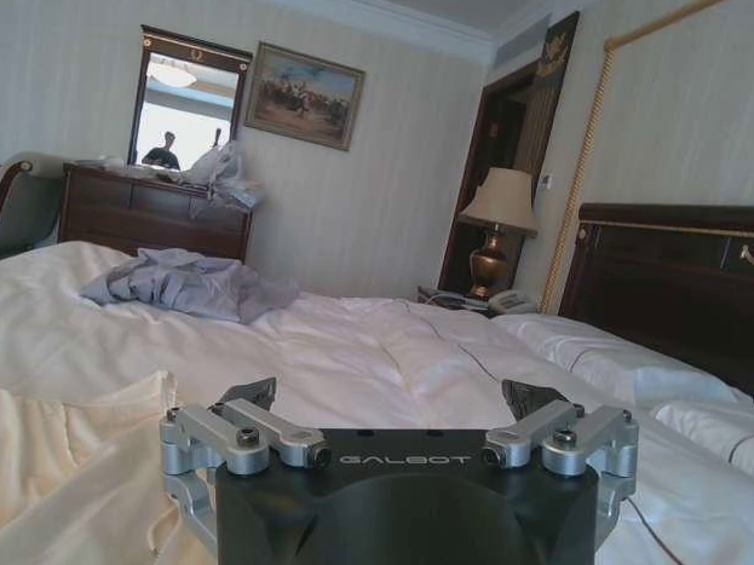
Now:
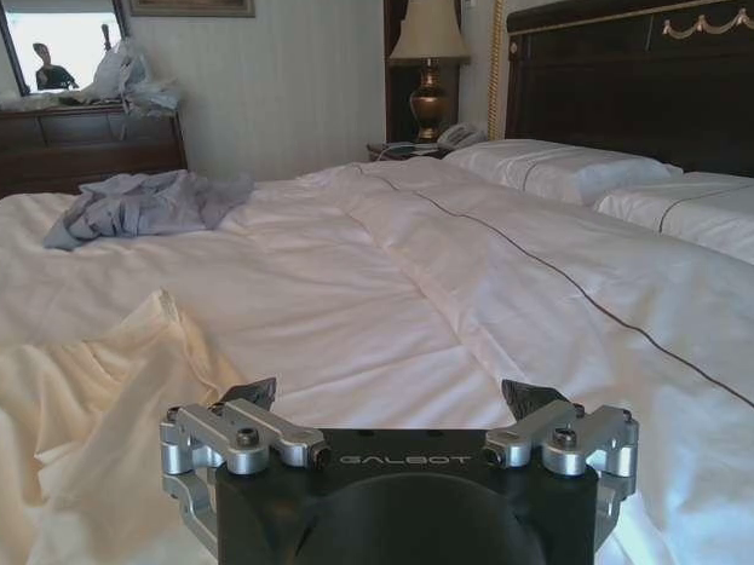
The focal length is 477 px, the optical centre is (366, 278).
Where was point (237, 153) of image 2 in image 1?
[294, 261]
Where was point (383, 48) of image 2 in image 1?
[455, 205]
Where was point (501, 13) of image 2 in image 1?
[575, 201]
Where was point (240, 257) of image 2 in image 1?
[261, 360]
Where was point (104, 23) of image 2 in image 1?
[219, 127]
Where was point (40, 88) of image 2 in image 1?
[145, 162]
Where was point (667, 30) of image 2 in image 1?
[745, 255]
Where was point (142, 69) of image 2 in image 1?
[235, 168]
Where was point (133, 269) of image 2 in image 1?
[152, 341]
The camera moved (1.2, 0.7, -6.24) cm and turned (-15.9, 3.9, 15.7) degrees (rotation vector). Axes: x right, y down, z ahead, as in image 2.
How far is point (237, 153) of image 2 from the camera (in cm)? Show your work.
Match in image 1: (294, 261)
Lens distortion: small
Corrected for the turn = (294, 261) rotated by (15.9, -3.9, -15.7) degrees = (236, 151)
Shift in y = 151 − 153 = -2 px, too small to triangulate
Depth ≈ 360.6 cm
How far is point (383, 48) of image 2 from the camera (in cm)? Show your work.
Match in image 1: (455, 205)
Lens distortion: small
Corrected for the turn = (455, 205) rotated by (15.9, -3.9, -15.7) degrees = (385, 43)
Shift in y = 43 − 48 = -5 px, too small to triangulate
Depth ≈ 366.9 cm
